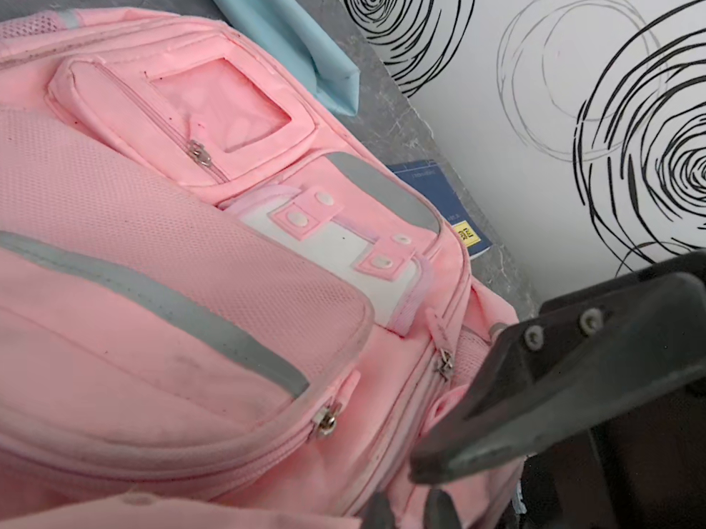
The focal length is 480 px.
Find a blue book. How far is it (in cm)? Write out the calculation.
Position in the image: (423, 173)
Edges: (409, 162), (488, 248)
Apparent span = sqrt((488 - 409)^2 + (248 - 162)^2) = 117 px
Physical span: about 14.1 cm
Depth = focal length * physical span / apparent span = 480 * 14.1 / 117 = 57.8 cm
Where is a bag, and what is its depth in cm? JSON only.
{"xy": [89, 278], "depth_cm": 15.4}
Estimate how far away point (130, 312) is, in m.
0.152
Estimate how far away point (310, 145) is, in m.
0.348
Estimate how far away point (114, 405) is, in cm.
12.9
